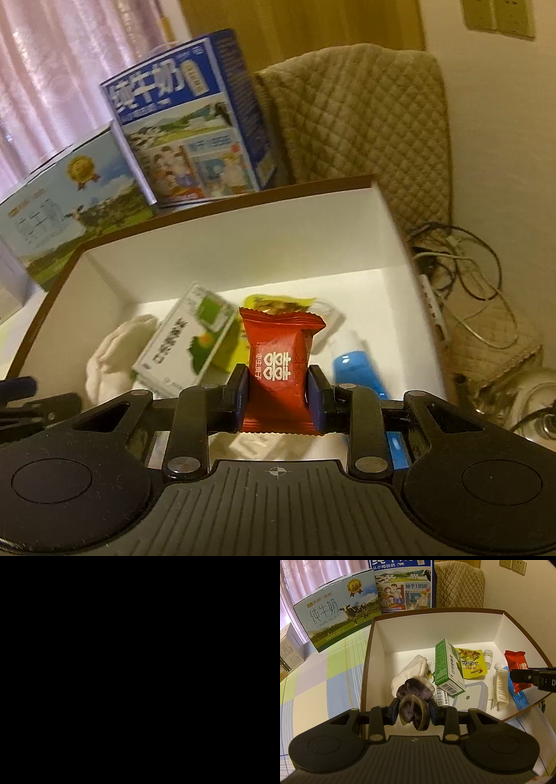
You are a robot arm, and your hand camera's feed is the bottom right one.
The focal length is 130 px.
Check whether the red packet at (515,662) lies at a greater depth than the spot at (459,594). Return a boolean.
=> false
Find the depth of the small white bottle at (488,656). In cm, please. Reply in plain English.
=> The camera sees the small white bottle at (488,656) at a depth of 28.4 cm.
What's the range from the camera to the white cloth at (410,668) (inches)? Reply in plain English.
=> The camera sees the white cloth at (410,668) at a depth of 8.9 in.
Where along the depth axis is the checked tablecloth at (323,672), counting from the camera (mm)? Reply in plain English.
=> The checked tablecloth at (323,672) sits 314 mm from the camera.
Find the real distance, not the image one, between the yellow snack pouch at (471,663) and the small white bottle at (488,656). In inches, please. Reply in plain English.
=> distance from the yellow snack pouch at (471,663) to the small white bottle at (488,656) is roughly 2.0 in
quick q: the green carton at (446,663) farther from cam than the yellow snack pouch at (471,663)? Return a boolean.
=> false
